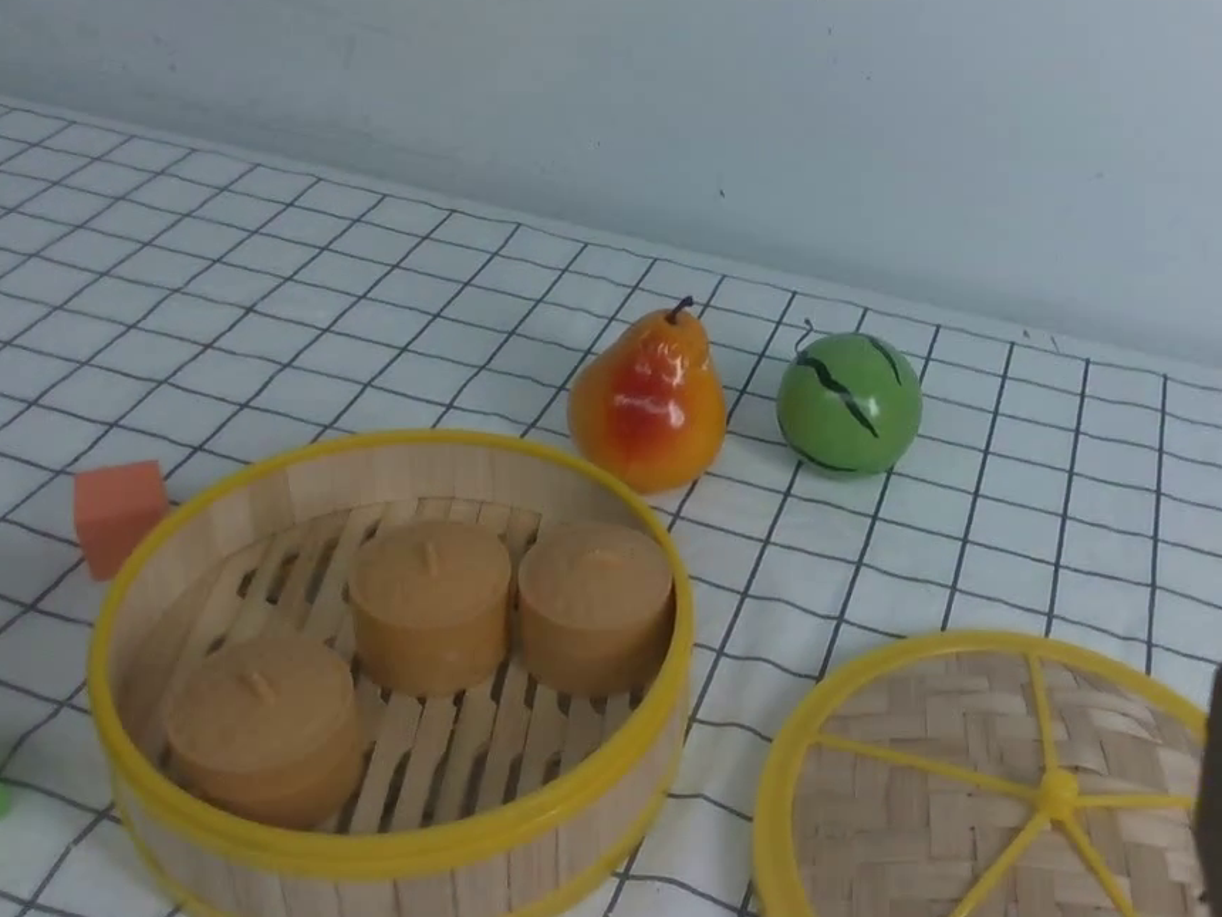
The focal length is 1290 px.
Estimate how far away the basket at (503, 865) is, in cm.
44.4
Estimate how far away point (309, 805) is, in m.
0.441
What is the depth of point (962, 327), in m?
0.845
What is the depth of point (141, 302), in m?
0.788
